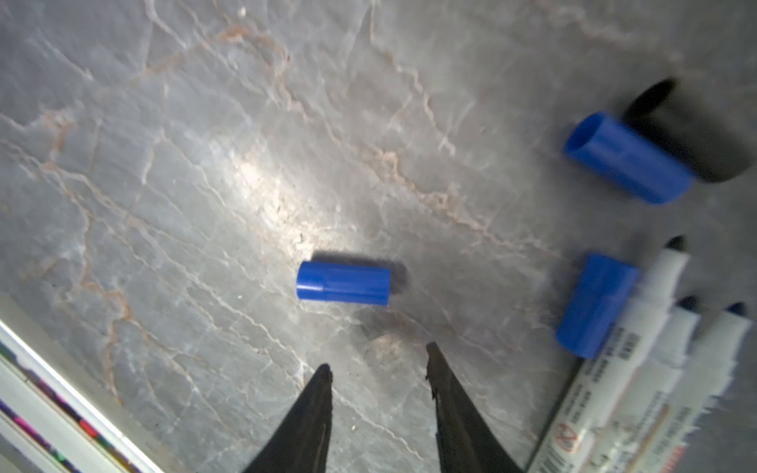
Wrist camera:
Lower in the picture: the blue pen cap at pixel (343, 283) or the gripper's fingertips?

the gripper's fingertips

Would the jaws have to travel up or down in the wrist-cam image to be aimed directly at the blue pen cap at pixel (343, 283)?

up

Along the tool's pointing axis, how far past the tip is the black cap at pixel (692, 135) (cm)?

2.0 cm

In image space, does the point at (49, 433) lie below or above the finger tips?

below

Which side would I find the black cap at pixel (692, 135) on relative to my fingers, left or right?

right

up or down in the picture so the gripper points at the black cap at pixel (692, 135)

up

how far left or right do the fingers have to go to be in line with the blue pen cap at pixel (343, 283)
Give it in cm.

1.3 cm to the left

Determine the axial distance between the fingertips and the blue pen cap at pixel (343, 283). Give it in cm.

1.7 cm

